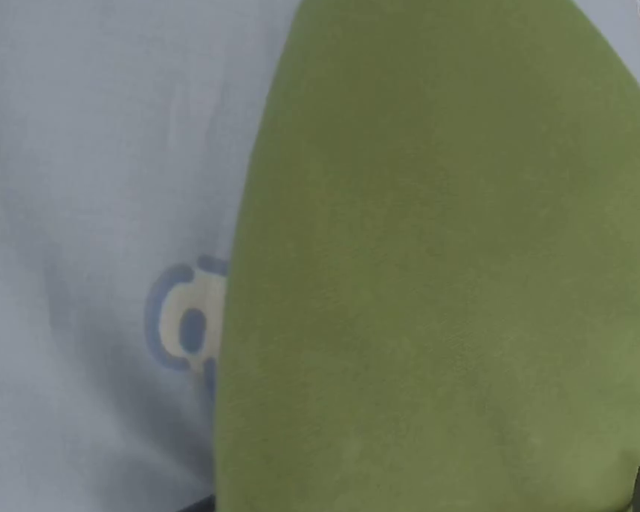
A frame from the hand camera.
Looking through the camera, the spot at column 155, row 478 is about three inches away.
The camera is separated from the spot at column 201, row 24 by three inches.
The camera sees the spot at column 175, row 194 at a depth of three inches.
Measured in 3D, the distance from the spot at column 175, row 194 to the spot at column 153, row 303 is one inch.
